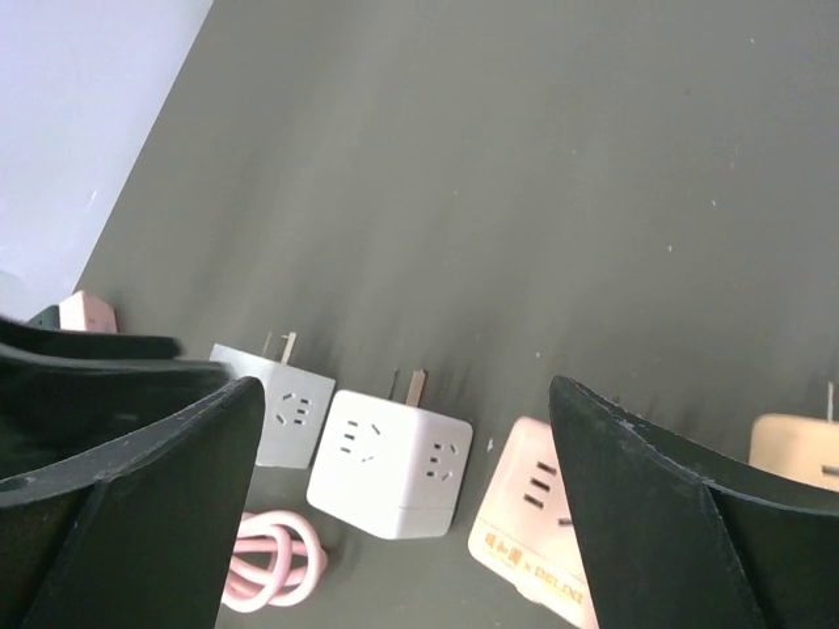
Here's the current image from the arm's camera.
Q: Set the gripper width for the white plug adapter at 388,468: how wide is it, in cm?
A: 7.1 centimeters
Q: Depth reading at the white plug adapter at 388,468, in cm?
A: 22.5 centimeters
